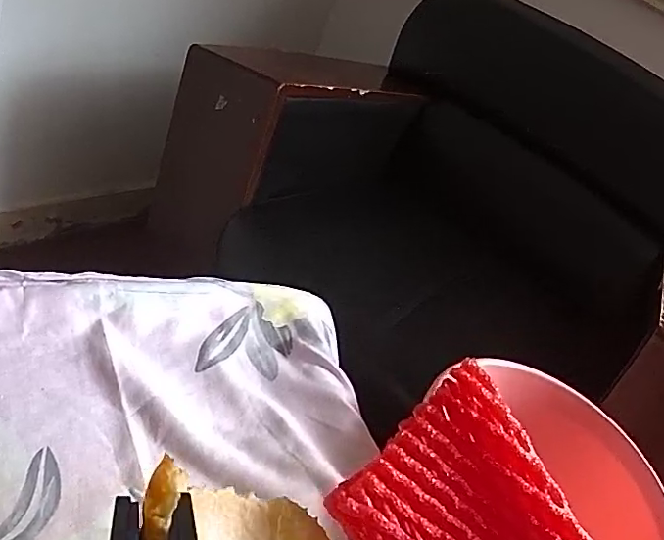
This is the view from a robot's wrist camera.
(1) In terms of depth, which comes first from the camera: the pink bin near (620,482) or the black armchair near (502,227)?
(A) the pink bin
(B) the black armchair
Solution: (A)
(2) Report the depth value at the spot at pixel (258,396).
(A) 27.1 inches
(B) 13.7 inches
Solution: (B)
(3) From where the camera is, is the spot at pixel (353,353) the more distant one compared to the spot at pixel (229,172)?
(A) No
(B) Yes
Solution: (A)
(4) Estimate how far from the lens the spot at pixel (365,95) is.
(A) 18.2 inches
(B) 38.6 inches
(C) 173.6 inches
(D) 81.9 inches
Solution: (B)
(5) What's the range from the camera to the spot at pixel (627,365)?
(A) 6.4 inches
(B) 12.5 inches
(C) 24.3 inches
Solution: (C)
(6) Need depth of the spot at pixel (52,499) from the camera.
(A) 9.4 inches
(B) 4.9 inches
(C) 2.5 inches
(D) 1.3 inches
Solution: (A)
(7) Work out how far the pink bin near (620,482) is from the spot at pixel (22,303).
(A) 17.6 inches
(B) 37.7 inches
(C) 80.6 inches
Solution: (A)
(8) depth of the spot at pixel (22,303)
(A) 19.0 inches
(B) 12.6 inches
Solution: (B)
